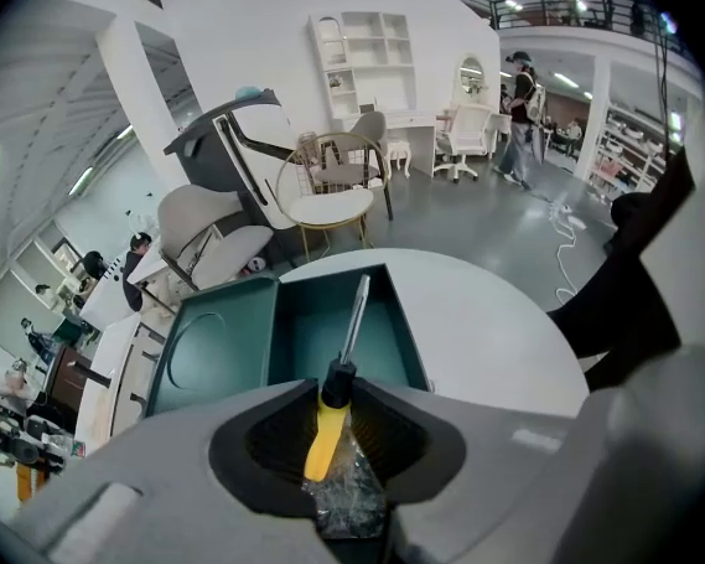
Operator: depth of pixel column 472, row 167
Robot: 2017 mm
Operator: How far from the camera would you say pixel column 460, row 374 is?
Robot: 163 mm
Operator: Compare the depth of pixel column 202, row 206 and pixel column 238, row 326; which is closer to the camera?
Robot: Pixel column 238, row 326
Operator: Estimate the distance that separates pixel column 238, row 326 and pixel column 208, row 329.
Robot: 41 mm
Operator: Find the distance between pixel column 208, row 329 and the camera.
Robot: 162 mm
